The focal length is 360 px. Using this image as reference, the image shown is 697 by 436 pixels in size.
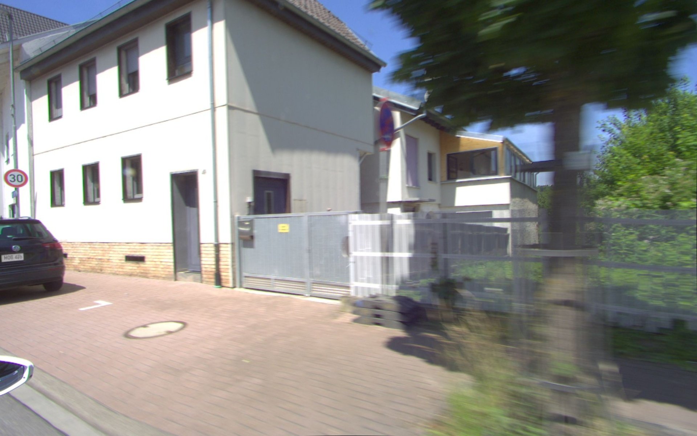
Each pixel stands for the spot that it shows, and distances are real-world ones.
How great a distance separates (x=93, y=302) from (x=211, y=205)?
2.80 metres

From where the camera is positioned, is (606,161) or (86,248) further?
(86,248)

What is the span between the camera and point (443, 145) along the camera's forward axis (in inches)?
623

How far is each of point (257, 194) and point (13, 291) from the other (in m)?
5.74

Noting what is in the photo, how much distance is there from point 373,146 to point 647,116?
960cm

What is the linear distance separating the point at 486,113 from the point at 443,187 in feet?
45.4

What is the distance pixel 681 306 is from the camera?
4098 millimetres

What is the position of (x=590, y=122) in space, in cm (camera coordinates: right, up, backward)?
(130, 53, -191)

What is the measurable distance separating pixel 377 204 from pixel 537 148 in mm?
11616

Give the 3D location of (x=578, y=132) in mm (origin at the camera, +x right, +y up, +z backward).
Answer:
(1237, 477, -1922)

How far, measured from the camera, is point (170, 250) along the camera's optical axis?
8.73 m

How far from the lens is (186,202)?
8.87m

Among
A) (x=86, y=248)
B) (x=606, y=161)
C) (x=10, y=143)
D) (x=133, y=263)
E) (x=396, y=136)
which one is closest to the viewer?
(x=606, y=161)

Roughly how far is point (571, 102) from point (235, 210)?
6931mm

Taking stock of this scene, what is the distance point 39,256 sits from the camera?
274 inches

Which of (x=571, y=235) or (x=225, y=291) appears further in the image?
(x=225, y=291)

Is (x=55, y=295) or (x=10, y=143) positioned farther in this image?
(x=10, y=143)

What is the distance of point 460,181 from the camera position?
15.3 m

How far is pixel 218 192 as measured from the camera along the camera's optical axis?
7802mm

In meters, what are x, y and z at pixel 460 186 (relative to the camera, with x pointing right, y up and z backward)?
(4.84, 1.58, -15.45)

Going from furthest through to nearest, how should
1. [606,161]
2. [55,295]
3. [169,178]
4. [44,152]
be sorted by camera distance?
[44,152] > [169,178] > [55,295] > [606,161]

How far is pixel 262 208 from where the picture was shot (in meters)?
8.51

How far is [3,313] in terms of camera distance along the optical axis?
6.09 metres
